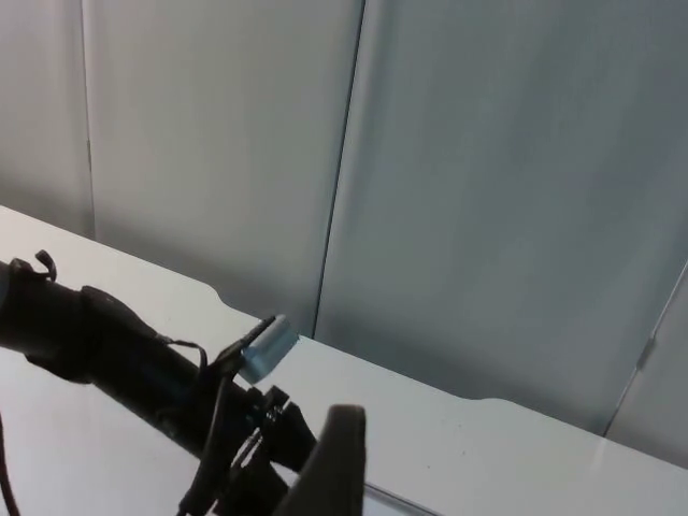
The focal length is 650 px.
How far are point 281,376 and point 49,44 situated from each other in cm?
56.2

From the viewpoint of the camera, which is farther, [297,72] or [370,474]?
[297,72]

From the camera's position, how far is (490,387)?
2.755 ft

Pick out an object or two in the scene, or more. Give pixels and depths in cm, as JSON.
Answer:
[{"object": "grey partition wall", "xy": [484, 195], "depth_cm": 72.5}]

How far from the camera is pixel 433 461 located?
69.7 centimetres

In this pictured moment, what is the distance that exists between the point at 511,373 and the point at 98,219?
65.6 cm

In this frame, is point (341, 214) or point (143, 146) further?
point (143, 146)

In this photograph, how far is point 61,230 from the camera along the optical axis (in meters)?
0.976

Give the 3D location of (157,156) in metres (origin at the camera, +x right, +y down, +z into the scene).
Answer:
(-0.257, -0.167, 0.912)

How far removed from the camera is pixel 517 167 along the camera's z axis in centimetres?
69.6

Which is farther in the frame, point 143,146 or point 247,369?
point 143,146

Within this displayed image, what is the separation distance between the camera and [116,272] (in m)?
0.906

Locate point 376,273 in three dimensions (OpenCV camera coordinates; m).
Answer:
(0.043, -0.004, 0.837)

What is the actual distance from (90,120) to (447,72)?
20.91 inches

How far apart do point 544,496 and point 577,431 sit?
12.3cm

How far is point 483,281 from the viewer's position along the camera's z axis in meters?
0.775

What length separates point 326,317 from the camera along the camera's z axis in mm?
906

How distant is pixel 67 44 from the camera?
35.15 inches
